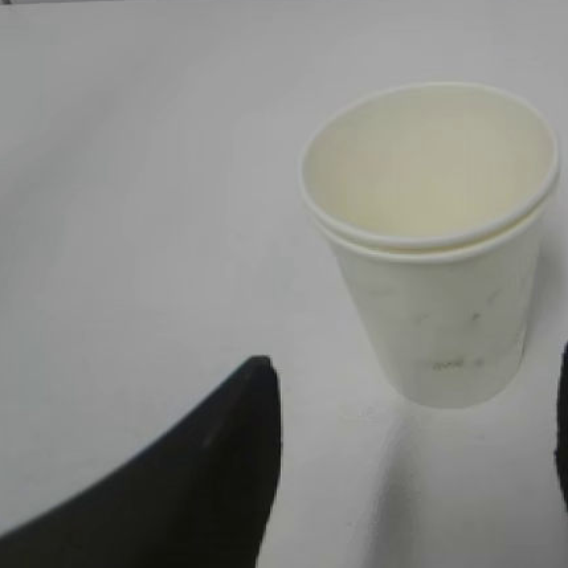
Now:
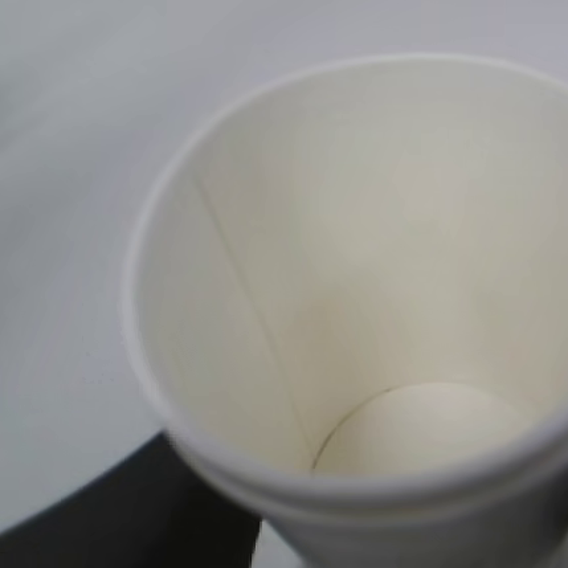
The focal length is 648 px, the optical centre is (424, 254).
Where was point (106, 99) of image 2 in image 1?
[20, 136]
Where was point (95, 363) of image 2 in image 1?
[70, 308]
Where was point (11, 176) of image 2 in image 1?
out of view
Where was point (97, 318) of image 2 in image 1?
[62, 282]
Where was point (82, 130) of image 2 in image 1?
[7, 162]
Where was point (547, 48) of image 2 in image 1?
[360, 59]
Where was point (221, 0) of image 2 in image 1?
[97, 46]
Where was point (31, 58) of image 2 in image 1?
out of view
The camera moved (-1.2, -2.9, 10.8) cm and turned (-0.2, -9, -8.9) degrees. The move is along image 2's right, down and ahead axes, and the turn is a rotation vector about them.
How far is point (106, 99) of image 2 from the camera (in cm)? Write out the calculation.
In image 1: (20, 136)
Lens distortion: small
With the camera's turn undone = (20, 136) rotated by (0.2, 9, 8.9) degrees = (170, 94)
Shift in x = 170 - 106 = 64 px
Pixels from centre = 170 - 424 = -254 px
Depth = (focal length · move right - pixels from centre · move ahead) / shift = (648 · (-1.2) - (-254) · 10.8) / 64 = (-777.6 - (-2743.2)) / 64 = 1965.6 / 64 = 30.7 cm
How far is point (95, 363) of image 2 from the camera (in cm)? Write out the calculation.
In image 1: (70, 308)
Lens distortion: small
With the camera's turn undone = (70, 308) rotated by (0.2, 9, 8.9) degrees = (189, 258)
Shift in y = 258 - 363 = -105 px
Pixels from centre = 258 - 254 = 4 px
Depth = (focal length · move down - pixels from centre · move ahead) / shift = (648 · (-2.9) - 4 · 10.8) / (-105) = (-1879.2 - 43.2) / (-105) = -1922.4 / (-105) = 18.3 cm
